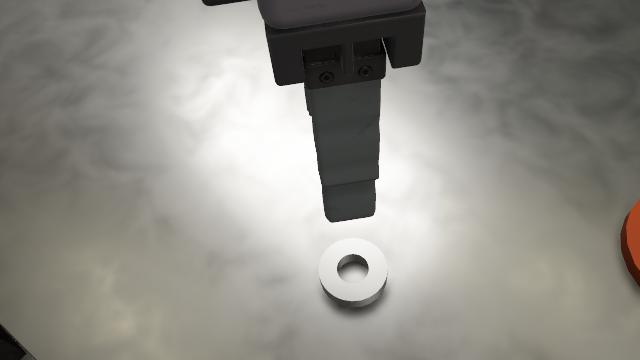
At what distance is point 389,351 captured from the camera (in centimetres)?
41.1

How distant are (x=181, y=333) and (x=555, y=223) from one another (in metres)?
0.325

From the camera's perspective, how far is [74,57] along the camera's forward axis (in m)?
0.635

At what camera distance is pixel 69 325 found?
44.5 centimetres

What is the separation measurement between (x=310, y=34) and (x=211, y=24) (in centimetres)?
53.1

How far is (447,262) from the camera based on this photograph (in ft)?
1.471

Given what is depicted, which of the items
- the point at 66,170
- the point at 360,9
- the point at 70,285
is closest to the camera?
the point at 360,9

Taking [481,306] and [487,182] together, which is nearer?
[481,306]

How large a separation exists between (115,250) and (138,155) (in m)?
0.106

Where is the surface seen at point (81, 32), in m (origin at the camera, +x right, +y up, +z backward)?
(-0.292, 0.180, -0.661)

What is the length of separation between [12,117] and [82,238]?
194 millimetres

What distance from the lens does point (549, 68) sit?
0.562 meters

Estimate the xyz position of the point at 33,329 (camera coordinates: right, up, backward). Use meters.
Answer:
(-0.236, -0.123, -0.446)

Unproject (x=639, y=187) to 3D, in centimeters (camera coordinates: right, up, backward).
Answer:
(28.0, -0.7, -47.3)

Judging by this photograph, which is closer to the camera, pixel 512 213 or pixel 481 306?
pixel 481 306

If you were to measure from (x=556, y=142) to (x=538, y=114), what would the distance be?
0.037m

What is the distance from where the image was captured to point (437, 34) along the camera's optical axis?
0.606 m

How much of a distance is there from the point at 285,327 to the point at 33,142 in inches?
13.44

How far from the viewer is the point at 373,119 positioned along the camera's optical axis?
201 mm

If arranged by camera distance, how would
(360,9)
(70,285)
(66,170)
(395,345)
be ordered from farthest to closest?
1. (66,170)
2. (70,285)
3. (395,345)
4. (360,9)

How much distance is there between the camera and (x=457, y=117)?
53.5cm

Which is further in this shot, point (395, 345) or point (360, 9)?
point (395, 345)

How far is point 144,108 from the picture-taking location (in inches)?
22.77
